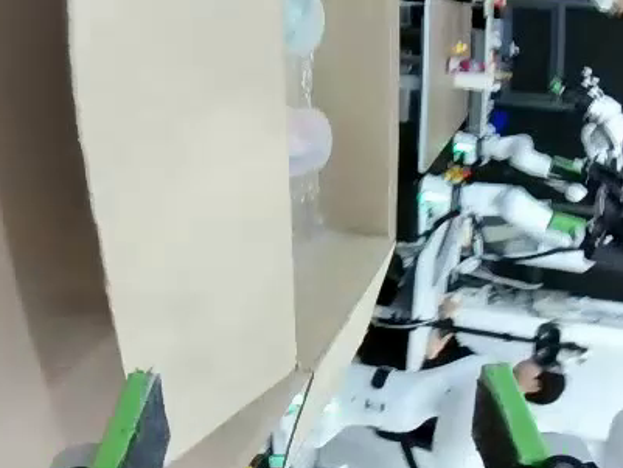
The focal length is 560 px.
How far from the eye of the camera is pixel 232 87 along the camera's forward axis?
0.871ft

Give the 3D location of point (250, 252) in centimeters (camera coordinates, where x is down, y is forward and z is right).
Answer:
(1.0, 30.2, -3.3)

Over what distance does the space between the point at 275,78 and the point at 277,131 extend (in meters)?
0.03

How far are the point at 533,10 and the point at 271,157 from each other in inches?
183.10

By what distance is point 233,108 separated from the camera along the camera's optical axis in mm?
270

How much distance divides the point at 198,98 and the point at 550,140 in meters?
4.82

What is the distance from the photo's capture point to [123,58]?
21.0 cm

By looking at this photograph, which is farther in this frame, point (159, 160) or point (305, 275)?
point (305, 275)

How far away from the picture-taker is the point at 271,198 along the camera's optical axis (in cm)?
30.8

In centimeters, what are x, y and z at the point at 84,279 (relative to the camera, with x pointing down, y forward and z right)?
(2.6, 30.7, -13.1)

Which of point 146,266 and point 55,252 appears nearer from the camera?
point 146,266

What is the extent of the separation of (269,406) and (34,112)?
0.42 m

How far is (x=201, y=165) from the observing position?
10.21 inches

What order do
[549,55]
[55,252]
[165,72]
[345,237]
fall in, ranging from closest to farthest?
1. [165,72]
2. [55,252]
3. [345,237]
4. [549,55]

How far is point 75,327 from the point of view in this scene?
30.4 cm

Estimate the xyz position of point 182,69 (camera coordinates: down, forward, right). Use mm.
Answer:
(-72, 237, -57)

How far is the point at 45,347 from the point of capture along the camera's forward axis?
11.11 inches

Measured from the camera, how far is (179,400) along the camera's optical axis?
27.7 cm

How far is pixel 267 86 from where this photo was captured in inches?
11.27

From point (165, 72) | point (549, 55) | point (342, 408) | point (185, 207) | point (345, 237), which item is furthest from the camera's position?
point (549, 55)

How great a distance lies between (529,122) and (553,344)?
10.252ft

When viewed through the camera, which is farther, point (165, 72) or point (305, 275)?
point (305, 275)

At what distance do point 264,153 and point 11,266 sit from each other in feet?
0.47
